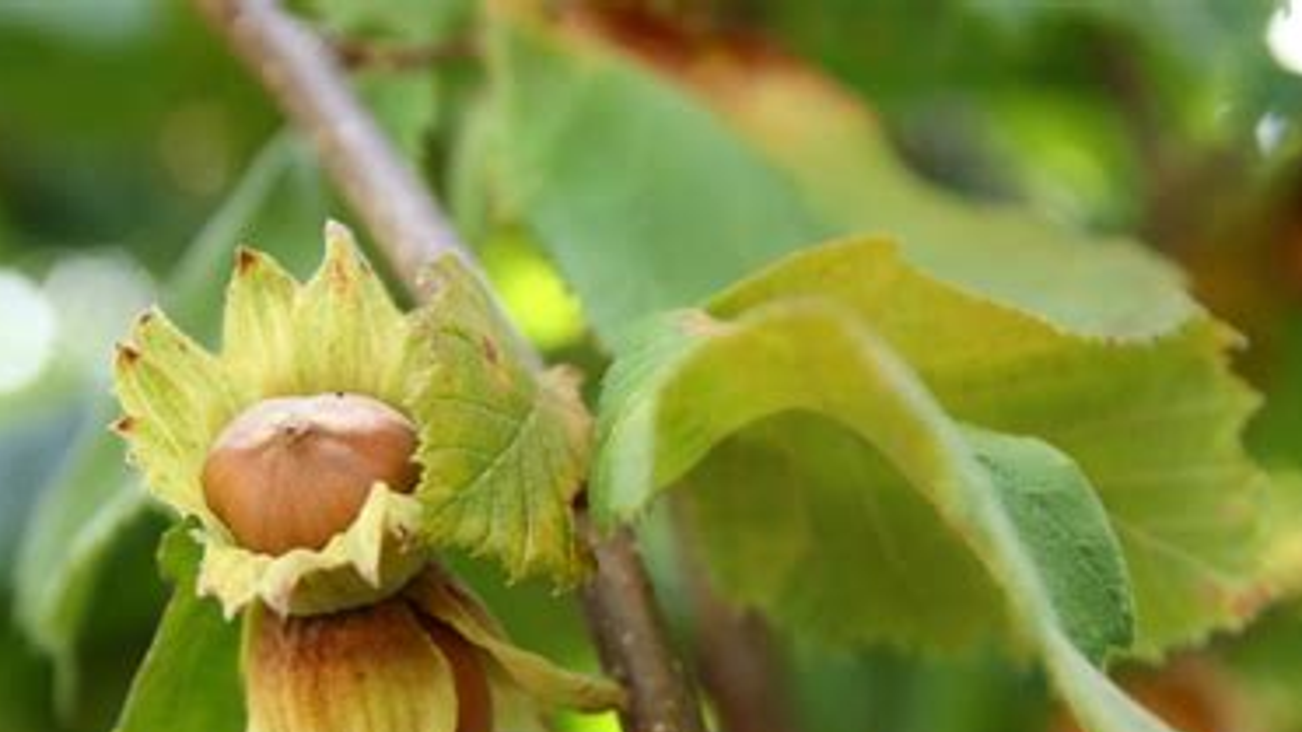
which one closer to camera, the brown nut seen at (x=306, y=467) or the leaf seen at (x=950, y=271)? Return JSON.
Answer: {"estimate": "brown nut"}
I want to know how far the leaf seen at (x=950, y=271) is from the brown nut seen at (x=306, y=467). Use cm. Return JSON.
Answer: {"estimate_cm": 11.3}
